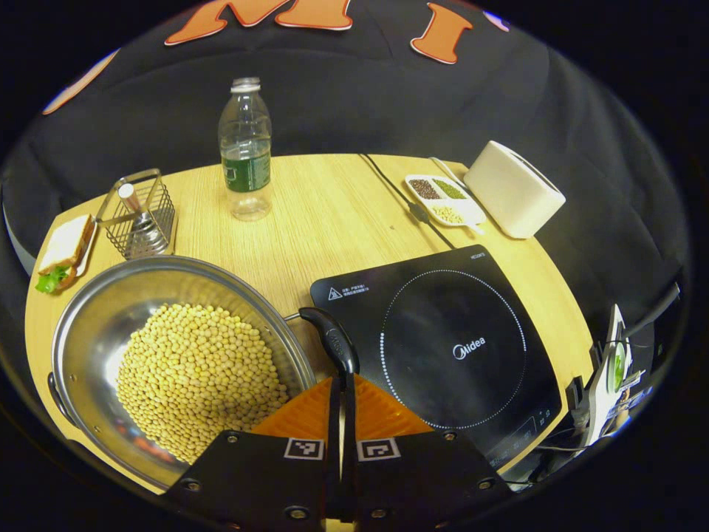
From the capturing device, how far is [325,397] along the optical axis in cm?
10.8

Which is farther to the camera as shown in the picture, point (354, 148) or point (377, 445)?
point (354, 148)

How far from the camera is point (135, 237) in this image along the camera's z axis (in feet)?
0.625

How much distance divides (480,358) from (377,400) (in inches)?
5.69

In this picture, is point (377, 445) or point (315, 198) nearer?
point (377, 445)

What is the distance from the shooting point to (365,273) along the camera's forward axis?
222 mm

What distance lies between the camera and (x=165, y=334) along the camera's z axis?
166 mm

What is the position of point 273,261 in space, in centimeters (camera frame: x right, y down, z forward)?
(-9.3, -0.6, 26.0)

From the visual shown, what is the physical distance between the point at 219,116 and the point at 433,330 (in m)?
0.537

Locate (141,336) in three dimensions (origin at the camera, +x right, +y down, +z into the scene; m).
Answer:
(-0.212, 0.081, 0.155)

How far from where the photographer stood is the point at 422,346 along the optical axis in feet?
0.616

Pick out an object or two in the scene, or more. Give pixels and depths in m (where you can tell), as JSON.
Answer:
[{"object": "table", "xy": [319, 213], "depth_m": 0.329}, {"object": "pot", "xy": [105, 325]}, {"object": "induction cooktop", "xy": [444, 348], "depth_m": 0.192}]

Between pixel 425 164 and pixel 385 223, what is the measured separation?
32.8cm

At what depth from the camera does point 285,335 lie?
6.15 inches

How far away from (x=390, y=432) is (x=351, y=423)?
0.018 m

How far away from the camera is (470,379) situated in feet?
0.579

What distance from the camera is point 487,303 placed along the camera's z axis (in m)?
0.238
